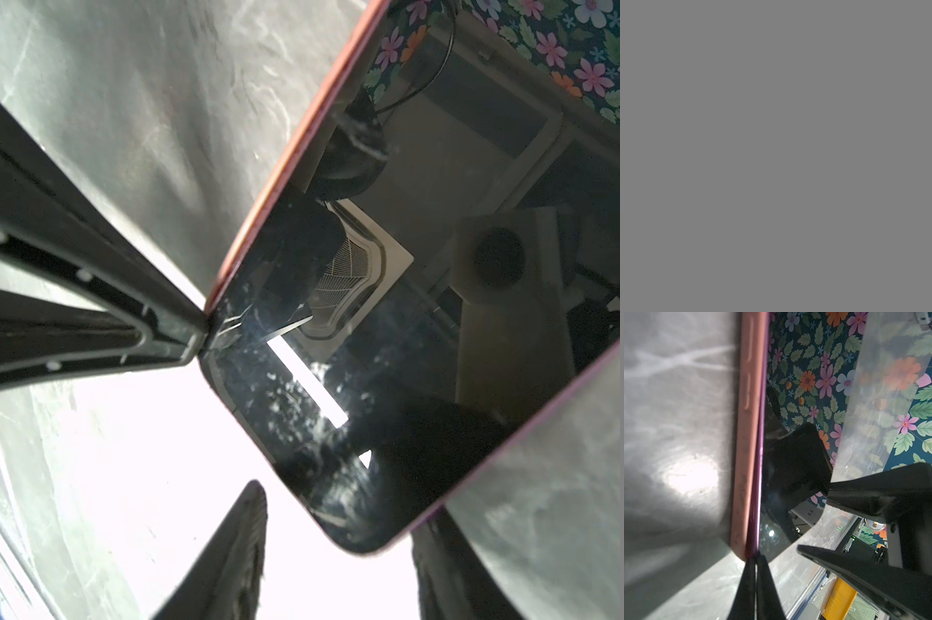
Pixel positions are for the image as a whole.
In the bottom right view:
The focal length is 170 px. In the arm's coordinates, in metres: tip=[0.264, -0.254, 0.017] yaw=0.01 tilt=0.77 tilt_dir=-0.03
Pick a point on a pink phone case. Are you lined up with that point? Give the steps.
Pink phone case: pixel (747, 445)
Where the gripper would land, going straight down: (738, 548)
Error right in the image ≈ 0.003 m
Error up in the image ≈ 0.063 m
Image right, in the arm's axes = (cos(yaw), sin(yaw)) = (cos(0.01), sin(0.01)) = (1.000, 0.010)
Image up, in the arm's axes = (-sin(yaw), cos(yaw)) = (-0.010, 1.000)
Move = error right × image right + error up × image up = 0.003 × (1.000, 0.010) + 0.063 × (-0.010, 1.000) = (0.002, 0.063) m
Goal = tip + move = (0.264, -0.254) + (0.002, 0.063) = (0.266, -0.191) m
Distance to move = √(0.002² + 0.063²) = 0.063 m
Lined up (within 0.02 m)? 0.063 ≥ 0.02, so no
